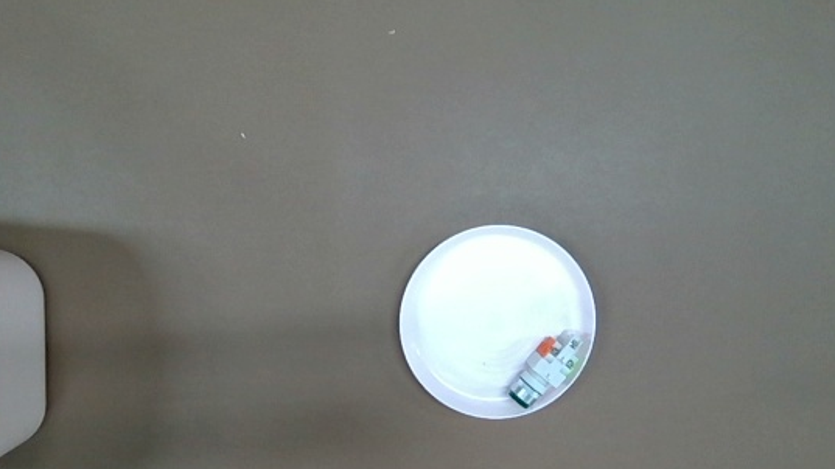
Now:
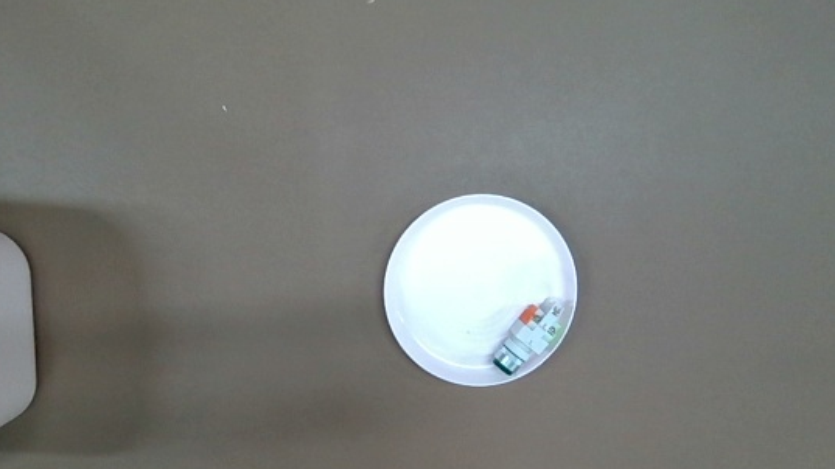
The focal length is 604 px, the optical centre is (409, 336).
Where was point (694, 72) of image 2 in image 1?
[716, 105]
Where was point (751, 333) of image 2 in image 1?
[772, 368]
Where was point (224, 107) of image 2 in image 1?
[243, 134]
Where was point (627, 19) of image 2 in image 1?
[649, 52]
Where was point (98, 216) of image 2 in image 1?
[114, 240]
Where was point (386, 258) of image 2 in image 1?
[402, 288]
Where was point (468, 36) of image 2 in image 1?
[489, 67]
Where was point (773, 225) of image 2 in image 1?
[795, 260]
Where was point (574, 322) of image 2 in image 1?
[592, 355]
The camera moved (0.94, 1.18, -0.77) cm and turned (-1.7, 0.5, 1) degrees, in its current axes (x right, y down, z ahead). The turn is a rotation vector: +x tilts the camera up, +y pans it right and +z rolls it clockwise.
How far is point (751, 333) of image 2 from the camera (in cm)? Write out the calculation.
In image 1: (772, 368)
Lens distortion: small
With the camera's turn undone = (772, 368) rotated by (1.7, -0.5, -1) degrees = (765, 344)
Disparity in x = 765 - 751 = 14 px
Pixels from centre = 765 - 409 = 356 px
Depth = (focal length * move right - pixels from centre * move ahead) / disparity = (604 * 0.94 - 356 * (-0.77)) / 14 = (567.76 - (-274.12)) / 14 = 841.88 / 14 = 60.1 cm
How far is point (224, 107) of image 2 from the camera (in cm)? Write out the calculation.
In image 1: (243, 134)
Lens distortion: small
With the camera's turn undone = (243, 134) rotated by (1.7, -0.5, -1) degrees = (232, 116)
Disparity in y = 116 - 107 = 9 px, too small to triangulate
Estimated depth ≈ 56.5 cm
